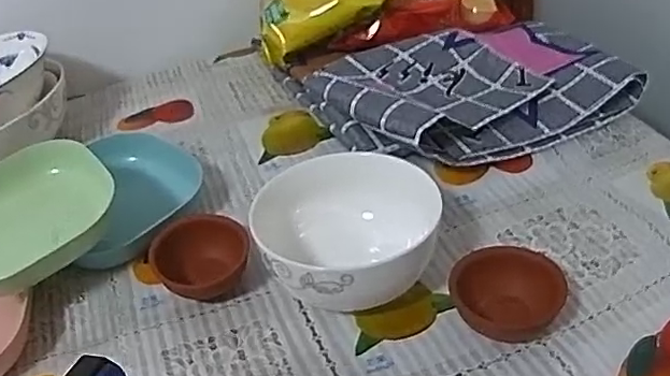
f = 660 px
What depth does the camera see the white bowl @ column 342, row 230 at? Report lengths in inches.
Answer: 18.2 inches
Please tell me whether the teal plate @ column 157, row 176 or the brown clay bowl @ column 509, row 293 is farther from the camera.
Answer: The teal plate
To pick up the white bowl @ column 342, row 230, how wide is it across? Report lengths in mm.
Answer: 118 millimeters
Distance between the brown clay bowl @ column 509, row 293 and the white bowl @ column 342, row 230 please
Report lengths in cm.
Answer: 12.6 centimeters
